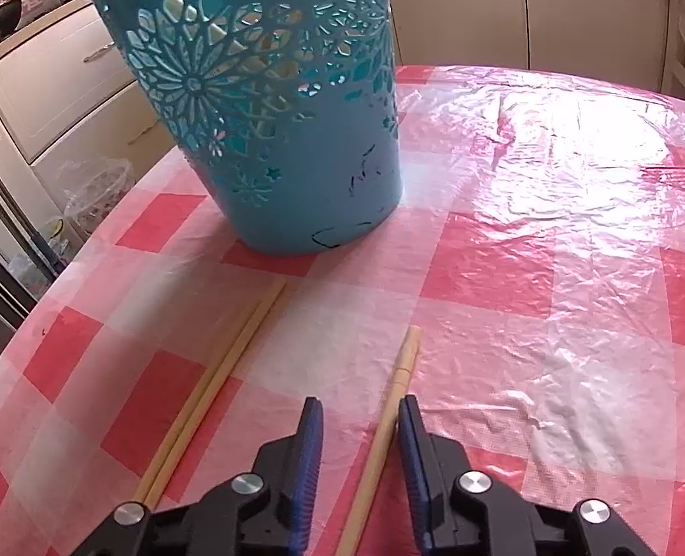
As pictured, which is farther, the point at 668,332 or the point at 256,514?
the point at 668,332

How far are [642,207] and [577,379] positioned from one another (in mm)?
117

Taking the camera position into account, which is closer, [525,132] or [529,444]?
[529,444]

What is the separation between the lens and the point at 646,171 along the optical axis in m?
0.178

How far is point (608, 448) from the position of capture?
95mm

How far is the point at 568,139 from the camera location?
21.4cm

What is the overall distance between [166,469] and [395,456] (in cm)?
8.8

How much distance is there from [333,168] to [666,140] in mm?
237

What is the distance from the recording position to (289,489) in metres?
0.073

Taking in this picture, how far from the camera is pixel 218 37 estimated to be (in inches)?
4.20

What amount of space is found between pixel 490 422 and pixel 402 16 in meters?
1.114

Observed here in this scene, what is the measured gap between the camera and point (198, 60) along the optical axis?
0.113 metres

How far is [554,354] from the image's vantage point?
4.92 inches

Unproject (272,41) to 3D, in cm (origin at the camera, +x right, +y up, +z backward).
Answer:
(-2.4, 7.9, -11.2)

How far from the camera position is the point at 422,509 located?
0.226 feet

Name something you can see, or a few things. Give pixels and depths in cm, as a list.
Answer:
- chopstick [362, 493]: 10.9 cm

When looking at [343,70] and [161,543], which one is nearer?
[161,543]

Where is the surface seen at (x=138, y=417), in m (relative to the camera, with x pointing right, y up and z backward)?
(-0.091, -0.059, -0.148)
